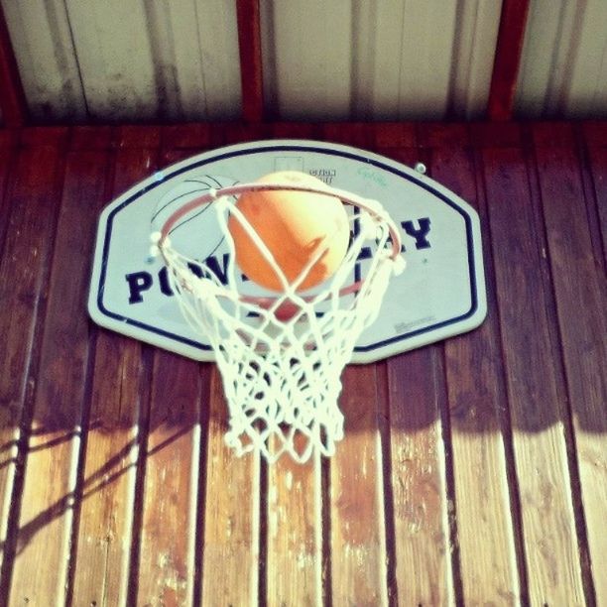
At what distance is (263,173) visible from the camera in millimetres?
3729

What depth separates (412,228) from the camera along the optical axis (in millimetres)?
3590

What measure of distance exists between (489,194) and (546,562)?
1416mm

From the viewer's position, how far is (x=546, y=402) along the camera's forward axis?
331 cm

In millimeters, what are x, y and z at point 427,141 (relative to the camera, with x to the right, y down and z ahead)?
(498, -649, 3895)

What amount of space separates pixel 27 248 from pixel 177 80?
35.5 inches

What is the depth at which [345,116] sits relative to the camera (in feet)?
13.2

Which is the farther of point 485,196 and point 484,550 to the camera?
point 485,196

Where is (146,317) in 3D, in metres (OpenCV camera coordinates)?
(-0.55, 0.05, 3.43)

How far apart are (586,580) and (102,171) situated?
2317mm

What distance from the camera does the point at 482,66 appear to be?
3.86 meters

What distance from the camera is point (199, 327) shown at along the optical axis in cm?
335

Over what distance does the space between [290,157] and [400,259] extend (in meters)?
0.92

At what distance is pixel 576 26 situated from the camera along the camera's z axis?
3723 millimetres

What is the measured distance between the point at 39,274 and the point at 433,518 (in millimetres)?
1677

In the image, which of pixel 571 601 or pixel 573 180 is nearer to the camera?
pixel 571 601

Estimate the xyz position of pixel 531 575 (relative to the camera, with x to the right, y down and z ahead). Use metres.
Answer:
(0.71, 0.85, 3.02)

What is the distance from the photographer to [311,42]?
379 centimetres

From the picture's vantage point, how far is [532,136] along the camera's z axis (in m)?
3.90

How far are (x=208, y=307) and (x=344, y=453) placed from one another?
2.20 feet

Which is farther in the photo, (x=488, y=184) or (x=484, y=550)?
(x=488, y=184)
